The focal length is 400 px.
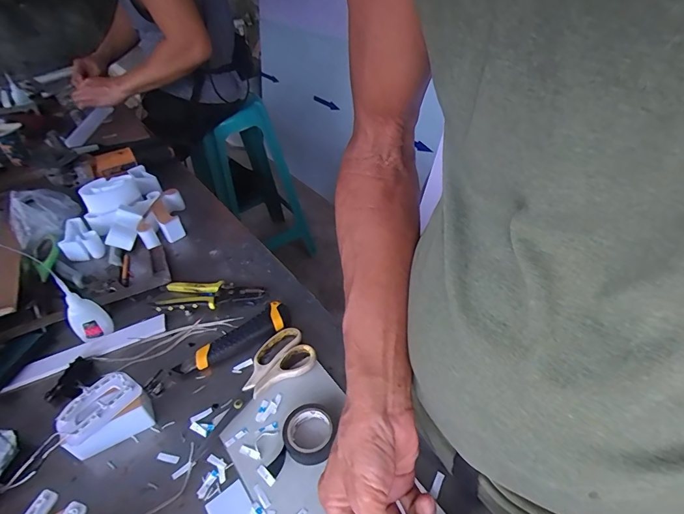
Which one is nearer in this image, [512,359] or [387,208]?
[512,359]

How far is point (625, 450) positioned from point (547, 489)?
2.25 inches

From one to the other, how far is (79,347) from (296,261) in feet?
3.874

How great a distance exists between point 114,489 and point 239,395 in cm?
15.1

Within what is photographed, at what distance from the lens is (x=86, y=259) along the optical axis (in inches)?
28.12

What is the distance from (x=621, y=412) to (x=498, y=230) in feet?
0.388

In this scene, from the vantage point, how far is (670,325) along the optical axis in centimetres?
19.7

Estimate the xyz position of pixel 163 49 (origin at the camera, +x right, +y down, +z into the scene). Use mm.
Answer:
(-451, -521, 1005)

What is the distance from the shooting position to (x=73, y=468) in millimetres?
440

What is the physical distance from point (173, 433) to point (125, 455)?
0.053m

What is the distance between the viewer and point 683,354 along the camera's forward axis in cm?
19.3

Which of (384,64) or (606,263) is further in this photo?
(384,64)

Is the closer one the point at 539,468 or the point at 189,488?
the point at 539,468

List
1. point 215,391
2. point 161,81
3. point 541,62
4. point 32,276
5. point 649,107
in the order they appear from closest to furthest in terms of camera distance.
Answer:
point 649,107 < point 541,62 < point 215,391 < point 32,276 < point 161,81

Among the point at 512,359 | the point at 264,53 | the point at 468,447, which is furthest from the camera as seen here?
the point at 264,53

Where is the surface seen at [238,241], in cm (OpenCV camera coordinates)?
(-18.8, -2.8, 72.2)

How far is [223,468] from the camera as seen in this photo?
424 mm

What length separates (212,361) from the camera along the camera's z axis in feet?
1.697

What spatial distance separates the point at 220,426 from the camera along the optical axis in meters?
0.450

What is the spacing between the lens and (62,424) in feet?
1.411

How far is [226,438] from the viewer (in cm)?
44.2

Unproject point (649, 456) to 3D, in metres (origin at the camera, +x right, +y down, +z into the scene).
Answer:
(0.156, 0.102, 0.203)

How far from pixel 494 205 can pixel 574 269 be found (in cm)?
6.4
